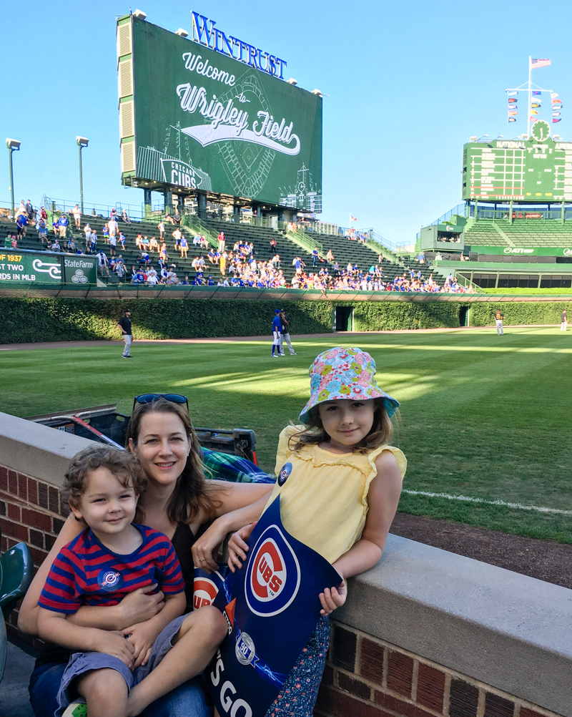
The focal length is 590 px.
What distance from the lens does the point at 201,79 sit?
44.1 meters

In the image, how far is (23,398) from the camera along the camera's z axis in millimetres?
10156

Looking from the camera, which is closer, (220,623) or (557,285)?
(220,623)

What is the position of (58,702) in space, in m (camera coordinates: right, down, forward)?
(-0.79, 1.19, 2.04)

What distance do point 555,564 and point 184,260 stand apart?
33.8 metres

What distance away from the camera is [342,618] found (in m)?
1.96

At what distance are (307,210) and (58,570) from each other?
177 ft

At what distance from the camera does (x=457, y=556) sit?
2104 millimetres

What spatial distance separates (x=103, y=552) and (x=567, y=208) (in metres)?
87.2

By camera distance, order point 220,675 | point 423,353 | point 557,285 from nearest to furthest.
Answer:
point 220,675, point 423,353, point 557,285

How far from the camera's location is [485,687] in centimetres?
161

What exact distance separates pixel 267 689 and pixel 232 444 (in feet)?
7.92

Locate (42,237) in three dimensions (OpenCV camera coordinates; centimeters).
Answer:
(-1222, -608, 2952)

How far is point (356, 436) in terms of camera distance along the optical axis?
2.28 metres

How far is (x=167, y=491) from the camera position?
2.57 m

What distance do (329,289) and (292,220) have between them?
18220 millimetres

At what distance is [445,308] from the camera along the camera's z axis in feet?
147

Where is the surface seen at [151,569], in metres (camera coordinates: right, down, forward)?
(-0.53, 0.83, 2.33)

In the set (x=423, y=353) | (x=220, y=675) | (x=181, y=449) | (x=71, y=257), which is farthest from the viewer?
(x=71, y=257)

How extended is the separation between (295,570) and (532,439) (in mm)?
6757

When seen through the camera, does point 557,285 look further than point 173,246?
Yes

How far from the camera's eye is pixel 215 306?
100 ft

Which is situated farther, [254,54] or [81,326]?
[254,54]
